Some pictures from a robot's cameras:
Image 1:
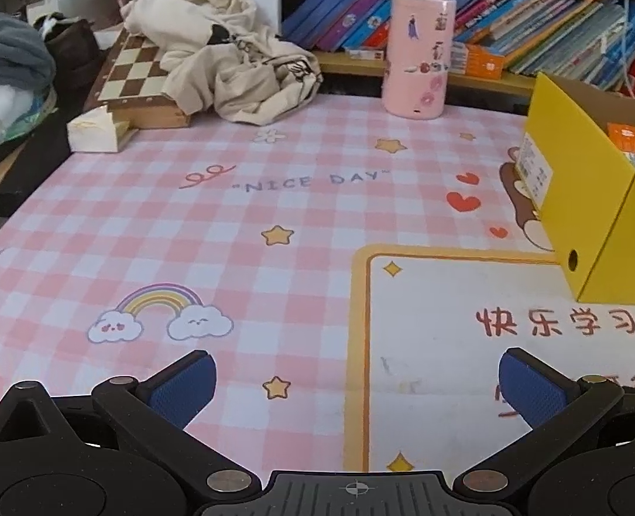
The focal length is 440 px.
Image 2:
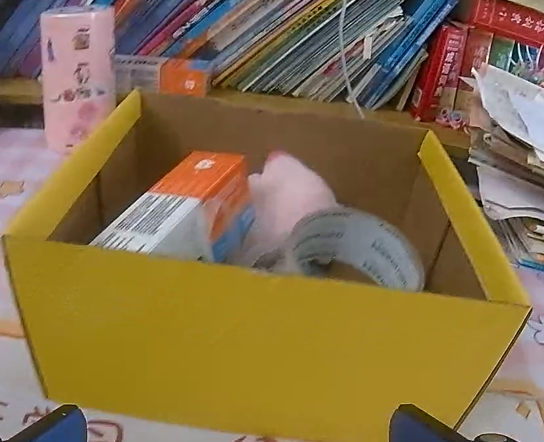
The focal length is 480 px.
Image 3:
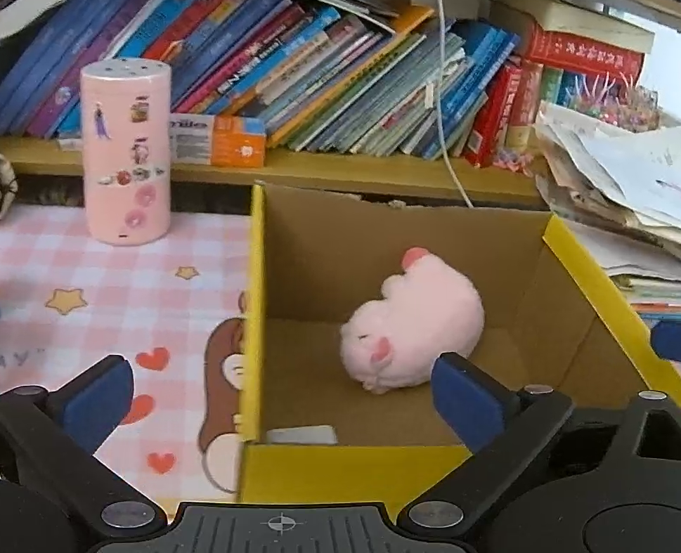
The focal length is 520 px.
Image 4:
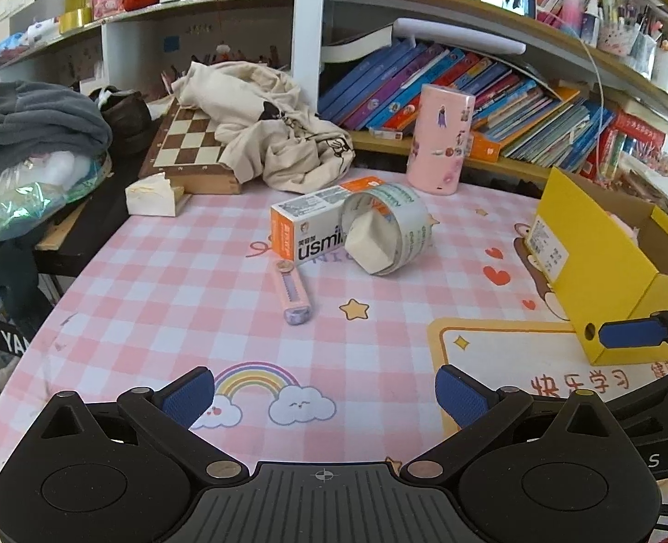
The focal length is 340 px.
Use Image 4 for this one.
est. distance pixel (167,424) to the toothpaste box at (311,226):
10.7 inches
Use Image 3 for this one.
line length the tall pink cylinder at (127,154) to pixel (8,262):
6.1 inches
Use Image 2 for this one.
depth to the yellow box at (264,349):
8.7 inches
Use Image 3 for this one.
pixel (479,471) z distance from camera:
2.9 inches
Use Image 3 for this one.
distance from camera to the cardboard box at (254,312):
9.8 inches
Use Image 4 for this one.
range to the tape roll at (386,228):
12.3 inches
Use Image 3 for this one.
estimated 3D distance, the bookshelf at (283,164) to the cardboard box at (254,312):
14.4 inches
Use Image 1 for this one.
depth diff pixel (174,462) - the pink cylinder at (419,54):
-16.8 inches
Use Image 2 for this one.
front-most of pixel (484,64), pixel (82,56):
pixel (82,56)
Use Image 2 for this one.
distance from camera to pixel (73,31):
17.9 inches
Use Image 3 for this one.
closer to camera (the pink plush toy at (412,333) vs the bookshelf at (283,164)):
the pink plush toy
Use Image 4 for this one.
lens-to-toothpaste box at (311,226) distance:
13.0 inches
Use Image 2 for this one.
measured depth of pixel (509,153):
18.5 inches
